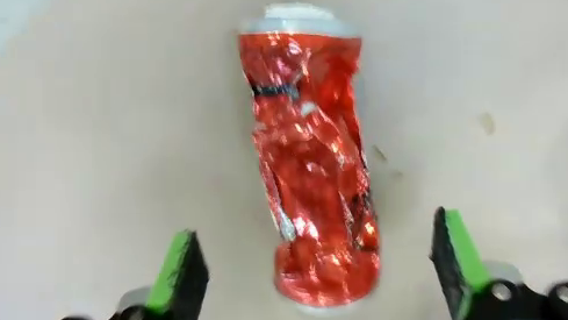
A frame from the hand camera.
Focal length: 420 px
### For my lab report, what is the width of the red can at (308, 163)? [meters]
0.043 meters.

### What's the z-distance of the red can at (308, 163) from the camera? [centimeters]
17.1 centimeters.

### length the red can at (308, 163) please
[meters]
0.128 meters.

